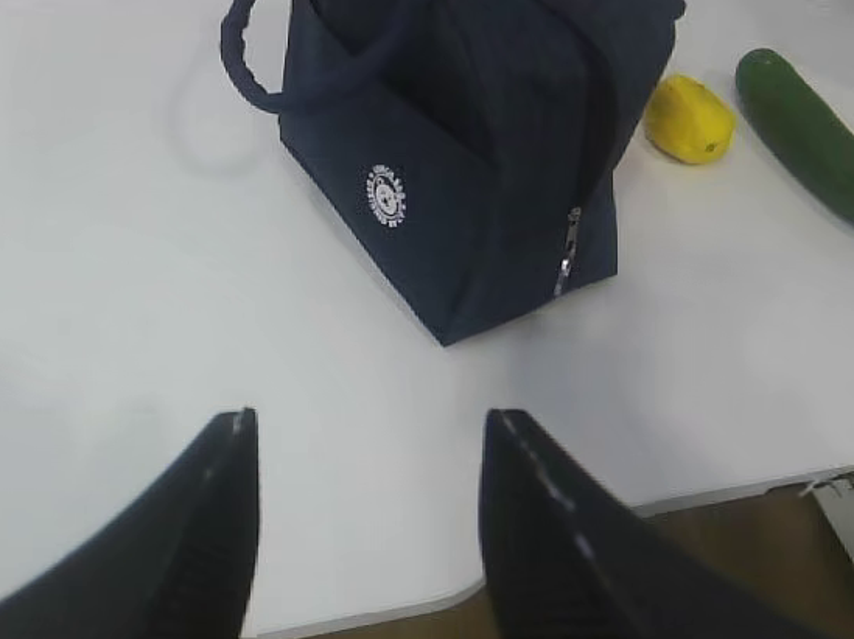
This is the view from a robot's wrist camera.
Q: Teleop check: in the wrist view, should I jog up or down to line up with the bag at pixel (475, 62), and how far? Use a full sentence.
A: The gripper-frame vertical offset from the gripper line to the bag at pixel (475, 62) comes out to 46 mm up.
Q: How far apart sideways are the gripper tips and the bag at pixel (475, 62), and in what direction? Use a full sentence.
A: Centering the tool tip on the bag at pixel (475, 62) calls for a sideways translation of 37 mm to the right.
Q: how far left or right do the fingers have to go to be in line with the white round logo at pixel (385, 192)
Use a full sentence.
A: To line the gripper up with the white round logo at pixel (385, 192), it needs to move 7 mm to the right.
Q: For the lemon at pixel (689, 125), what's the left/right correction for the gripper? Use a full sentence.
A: Centering the tool tip on the lemon at pixel (689, 125) calls for a sideways translation of 187 mm to the right.
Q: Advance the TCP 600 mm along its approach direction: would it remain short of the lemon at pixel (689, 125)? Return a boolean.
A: False
